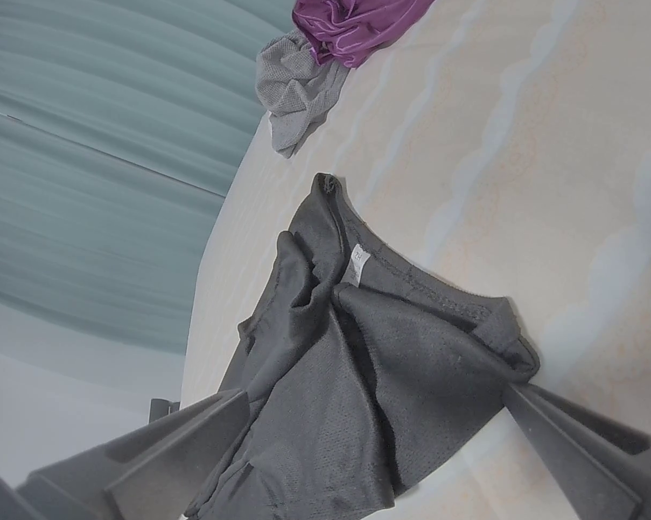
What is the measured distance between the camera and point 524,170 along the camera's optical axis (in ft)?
0.296

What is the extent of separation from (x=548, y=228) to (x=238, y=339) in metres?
0.376

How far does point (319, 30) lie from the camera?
0.271 metres

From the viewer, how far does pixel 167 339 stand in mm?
2252

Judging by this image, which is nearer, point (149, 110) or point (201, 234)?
point (149, 110)

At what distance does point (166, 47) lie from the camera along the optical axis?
1117 millimetres

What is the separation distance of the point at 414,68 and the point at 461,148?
108mm

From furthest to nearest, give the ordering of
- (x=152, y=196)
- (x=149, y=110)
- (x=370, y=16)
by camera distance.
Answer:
(x=152, y=196)
(x=149, y=110)
(x=370, y=16)

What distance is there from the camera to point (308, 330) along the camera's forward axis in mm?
158

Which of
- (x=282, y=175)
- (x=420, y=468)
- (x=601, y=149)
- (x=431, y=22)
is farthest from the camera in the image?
(x=282, y=175)

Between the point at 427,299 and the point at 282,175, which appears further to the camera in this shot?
the point at 282,175

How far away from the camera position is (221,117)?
4.621 ft

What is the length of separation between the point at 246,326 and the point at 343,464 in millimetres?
186

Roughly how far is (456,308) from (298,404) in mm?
114

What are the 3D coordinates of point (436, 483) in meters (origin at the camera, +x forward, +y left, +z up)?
(0.085, -0.040, -0.087)

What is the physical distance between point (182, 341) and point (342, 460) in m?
2.621

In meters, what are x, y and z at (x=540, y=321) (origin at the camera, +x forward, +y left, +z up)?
(0.073, -0.069, -0.021)

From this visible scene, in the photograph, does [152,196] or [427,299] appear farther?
[152,196]

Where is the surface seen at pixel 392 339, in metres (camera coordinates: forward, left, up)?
(0.118, -0.029, -0.035)

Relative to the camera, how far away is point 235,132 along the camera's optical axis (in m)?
1.475

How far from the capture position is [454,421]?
3.33 inches

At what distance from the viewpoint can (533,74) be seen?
91 mm

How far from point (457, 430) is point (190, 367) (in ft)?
3.017
